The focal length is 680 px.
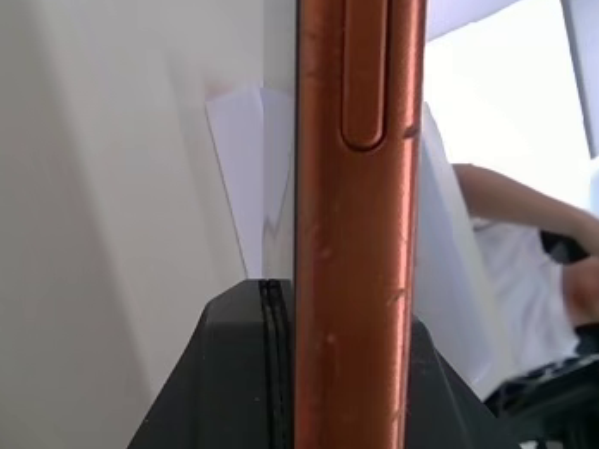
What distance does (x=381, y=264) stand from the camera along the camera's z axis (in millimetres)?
58

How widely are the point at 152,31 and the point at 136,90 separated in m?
0.031

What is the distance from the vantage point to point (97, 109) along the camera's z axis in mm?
178

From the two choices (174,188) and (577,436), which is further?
(577,436)

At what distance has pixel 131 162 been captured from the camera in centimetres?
18.5

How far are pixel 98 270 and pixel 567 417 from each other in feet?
0.622

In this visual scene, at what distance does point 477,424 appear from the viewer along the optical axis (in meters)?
0.072

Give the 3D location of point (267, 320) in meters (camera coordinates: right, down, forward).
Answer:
(-0.004, 0.011, 0.079)

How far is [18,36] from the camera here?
157mm

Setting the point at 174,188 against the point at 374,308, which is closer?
the point at 374,308

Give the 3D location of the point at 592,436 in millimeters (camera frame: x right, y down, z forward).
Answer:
(108, 79, 262)

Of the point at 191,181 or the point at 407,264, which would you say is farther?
the point at 191,181

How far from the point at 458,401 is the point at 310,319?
0.080 ft

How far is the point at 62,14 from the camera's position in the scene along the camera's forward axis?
17.7 cm

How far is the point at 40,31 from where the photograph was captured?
166 millimetres

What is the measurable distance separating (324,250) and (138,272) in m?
0.123

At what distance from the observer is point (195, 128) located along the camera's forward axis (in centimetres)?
22.8
